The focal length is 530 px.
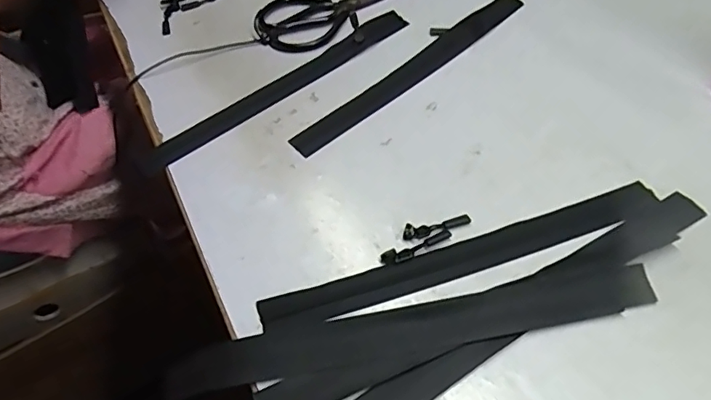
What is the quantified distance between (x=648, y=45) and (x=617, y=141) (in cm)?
16.8

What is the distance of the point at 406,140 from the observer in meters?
0.521

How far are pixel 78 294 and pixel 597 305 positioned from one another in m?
0.710

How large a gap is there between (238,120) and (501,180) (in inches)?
10.61

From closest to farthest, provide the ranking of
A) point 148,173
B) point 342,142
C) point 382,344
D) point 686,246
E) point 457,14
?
point 382,344 → point 686,246 → point 342,142 → point 457,14 → point 148,173

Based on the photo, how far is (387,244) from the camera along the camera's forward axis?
1.476 feet

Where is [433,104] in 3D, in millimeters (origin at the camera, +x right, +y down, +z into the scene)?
(81, -100, 552)

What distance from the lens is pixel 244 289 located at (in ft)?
1.380

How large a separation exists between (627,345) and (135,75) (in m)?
0.544

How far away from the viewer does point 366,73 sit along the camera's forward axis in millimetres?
576

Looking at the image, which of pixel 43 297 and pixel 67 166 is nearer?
pixel 67 166

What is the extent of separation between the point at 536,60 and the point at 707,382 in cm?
35.5

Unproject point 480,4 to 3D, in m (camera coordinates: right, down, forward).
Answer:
(0.153, -0.241, 0.648)

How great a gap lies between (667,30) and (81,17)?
2.608ft

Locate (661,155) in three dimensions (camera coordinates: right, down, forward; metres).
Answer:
(0.286, -0.042, 0.509)

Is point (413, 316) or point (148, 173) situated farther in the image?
point (148, 173)

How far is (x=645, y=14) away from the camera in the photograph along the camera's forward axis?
643mm

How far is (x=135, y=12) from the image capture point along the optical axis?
0.642 meters

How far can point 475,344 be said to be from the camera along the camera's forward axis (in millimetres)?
396

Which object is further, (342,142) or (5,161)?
(5,161)

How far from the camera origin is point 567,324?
408mm

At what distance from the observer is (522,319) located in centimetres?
40.8

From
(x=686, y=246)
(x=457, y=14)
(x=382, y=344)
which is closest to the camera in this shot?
(x=382, y=344)
